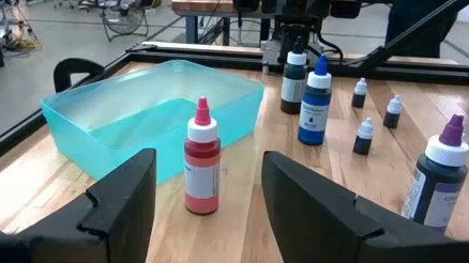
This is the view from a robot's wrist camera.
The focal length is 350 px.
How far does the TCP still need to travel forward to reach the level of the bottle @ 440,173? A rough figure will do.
12 cm
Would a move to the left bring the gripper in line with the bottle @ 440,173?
nope
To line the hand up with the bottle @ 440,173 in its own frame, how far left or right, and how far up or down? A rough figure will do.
right 18 cm, down 8 cm
